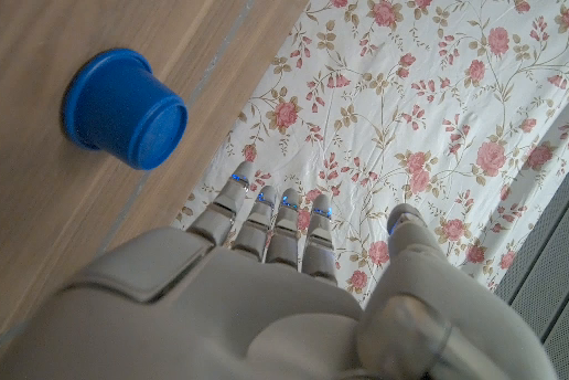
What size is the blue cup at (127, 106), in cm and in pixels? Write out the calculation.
Physical size ≈ 7.6 cm
Edges: (109, 152), (146, 60)
Size in the image = √((146 − 109)² + (152 − 60)²) = 99 px
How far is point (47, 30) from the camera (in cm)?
12.9
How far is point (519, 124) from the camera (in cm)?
65.6
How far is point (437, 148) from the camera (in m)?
0.65
